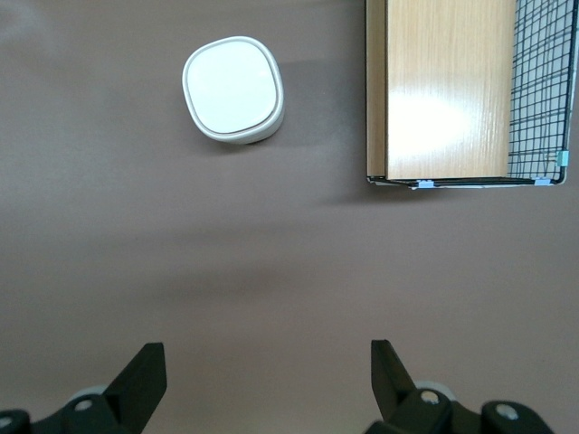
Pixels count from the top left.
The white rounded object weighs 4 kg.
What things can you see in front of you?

A white rounded object, a wooden box or board, a black wire grid, blue tape, and black gripper fingers

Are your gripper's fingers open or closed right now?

They are open, with a wide gap between them.

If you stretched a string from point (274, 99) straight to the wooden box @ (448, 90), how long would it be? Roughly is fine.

Approx. 22 cm

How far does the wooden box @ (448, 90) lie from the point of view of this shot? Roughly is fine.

Approx. 43 cm

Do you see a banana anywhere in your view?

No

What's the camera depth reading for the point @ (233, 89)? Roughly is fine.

Approx. 46 cm

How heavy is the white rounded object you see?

4 kg

